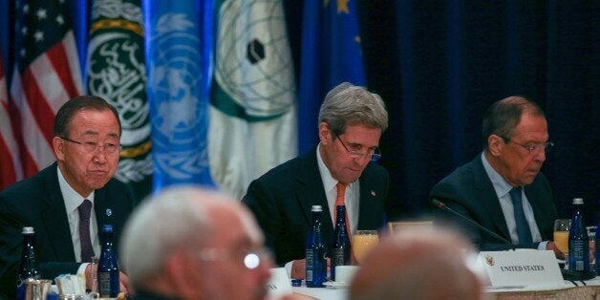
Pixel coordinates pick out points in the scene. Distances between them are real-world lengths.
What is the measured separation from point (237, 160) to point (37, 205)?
364 cm

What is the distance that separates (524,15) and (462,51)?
426 mm

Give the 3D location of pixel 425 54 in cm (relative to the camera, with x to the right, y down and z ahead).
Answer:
(77, -58, 1262)

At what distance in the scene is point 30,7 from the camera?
11453mm

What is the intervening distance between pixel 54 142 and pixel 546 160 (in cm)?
451

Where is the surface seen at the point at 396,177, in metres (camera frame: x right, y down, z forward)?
(0.59, 0.17, 12.68)

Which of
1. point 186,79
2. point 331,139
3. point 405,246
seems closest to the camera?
point 405,246

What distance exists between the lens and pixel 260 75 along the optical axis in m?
12.1

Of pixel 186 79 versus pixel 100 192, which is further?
pixel 186 79

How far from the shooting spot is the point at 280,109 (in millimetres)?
12211

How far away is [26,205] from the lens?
8.43 m

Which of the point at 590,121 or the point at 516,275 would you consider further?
the point at 590,121

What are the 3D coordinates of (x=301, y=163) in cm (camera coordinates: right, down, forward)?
(1, 7, 975)

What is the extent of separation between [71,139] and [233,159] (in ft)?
11.1

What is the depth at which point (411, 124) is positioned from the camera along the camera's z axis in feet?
41.0

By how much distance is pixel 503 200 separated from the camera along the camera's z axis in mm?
10508

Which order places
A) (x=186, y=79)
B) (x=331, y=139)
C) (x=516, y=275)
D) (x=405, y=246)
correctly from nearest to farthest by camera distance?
(x=405, y=246)
(x=516, y=275)
(x=331, y=139)
(x=186, y=79)

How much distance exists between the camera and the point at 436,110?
12.6 meters

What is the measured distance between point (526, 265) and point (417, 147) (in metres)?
4.20

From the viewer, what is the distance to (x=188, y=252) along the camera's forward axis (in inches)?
98.1

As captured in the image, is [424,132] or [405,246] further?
[424,132]

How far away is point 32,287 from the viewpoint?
6.47 metres

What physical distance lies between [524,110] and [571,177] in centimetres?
196
